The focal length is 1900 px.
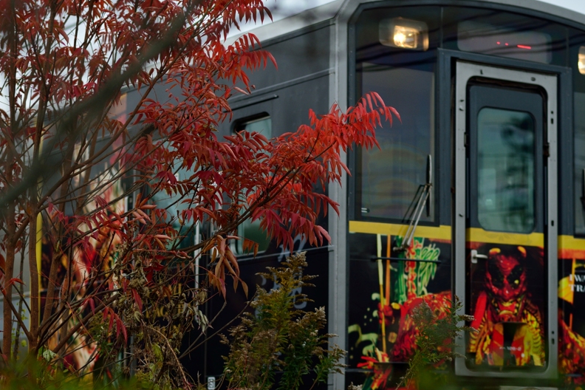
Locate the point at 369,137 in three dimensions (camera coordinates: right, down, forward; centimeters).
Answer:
(37, -28, 914)

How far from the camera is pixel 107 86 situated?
362cm

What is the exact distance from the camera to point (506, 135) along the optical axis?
41.7 ft

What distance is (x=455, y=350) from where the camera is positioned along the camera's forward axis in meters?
11.0

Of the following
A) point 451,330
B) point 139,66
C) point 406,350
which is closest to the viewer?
point 139,66

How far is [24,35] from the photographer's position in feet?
27.5

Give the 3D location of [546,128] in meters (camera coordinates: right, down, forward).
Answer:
(1.72, -0.45, 12.84)

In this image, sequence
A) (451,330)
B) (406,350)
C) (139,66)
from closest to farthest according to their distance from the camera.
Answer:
(139,66)
(451,330)
(406,350)

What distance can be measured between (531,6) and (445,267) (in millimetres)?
2099

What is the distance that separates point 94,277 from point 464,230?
12.2 ft

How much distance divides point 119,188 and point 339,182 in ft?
15.3

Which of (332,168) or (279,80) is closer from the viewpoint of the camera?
(332,168)

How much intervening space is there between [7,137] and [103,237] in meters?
2.65

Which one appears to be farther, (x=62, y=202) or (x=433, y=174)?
(x=433, y=174)

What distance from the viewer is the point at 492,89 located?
1261 centimetres

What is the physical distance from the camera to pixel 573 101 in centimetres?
1311

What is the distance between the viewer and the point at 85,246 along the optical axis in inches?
377

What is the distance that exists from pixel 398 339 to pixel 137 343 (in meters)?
1.79

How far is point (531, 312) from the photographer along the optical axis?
40.8ft

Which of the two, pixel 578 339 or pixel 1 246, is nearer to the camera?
pixel 1 246

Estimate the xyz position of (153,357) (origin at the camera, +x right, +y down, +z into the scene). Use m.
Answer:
(-0.74, 0.86, 10.02)

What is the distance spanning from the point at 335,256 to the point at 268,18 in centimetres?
149

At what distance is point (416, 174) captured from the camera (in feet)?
39.2
